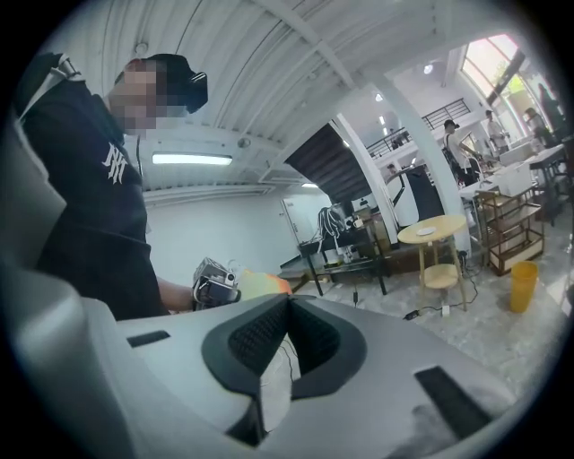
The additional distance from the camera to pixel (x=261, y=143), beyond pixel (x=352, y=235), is 0.47 metres.
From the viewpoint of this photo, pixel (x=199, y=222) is 2.47 metres away.
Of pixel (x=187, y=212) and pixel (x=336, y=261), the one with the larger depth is pixel (x=187, y=212).
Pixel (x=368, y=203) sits 2.33 metres from the camera.
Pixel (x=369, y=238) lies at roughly 1.27 metres from the camera.
